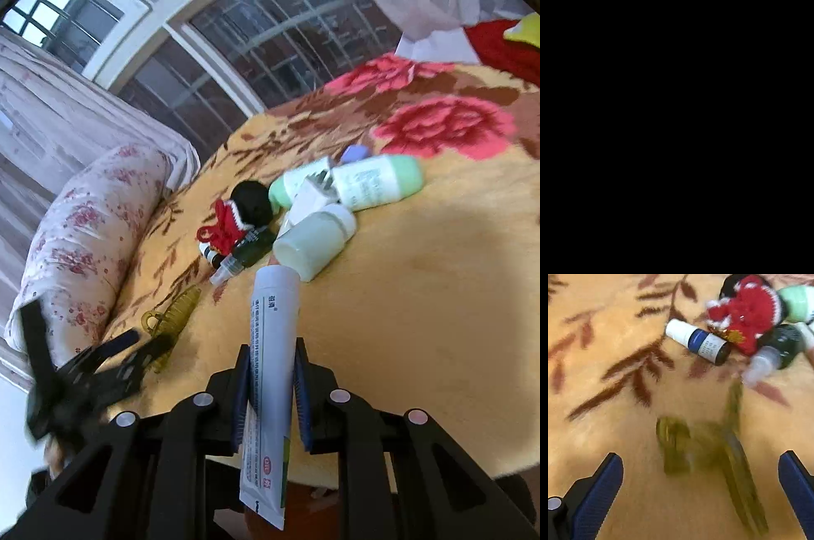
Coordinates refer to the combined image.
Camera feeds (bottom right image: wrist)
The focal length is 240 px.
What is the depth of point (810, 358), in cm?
21.6
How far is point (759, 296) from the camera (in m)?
0.201
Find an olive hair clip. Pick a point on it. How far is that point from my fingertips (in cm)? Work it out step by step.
Where the fingertips would meet: pixel (701, 457), depth ≈ 13.1 cm
Olive hair clip: pixel (712, 454), depth ≈ 13.9 cm
Forward = object depth - fingertip depth = 13.9 - 13.1 = 0.8 cm
Right of the fingertips ≈ 0.6 cm
Down from the fingertips ≈ 0.0 cm
Straight-line distance = √(forward² + right² + down²) = √(0.8² + 0.6² + 0.0²) = 1.0 cm
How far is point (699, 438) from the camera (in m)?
0.147
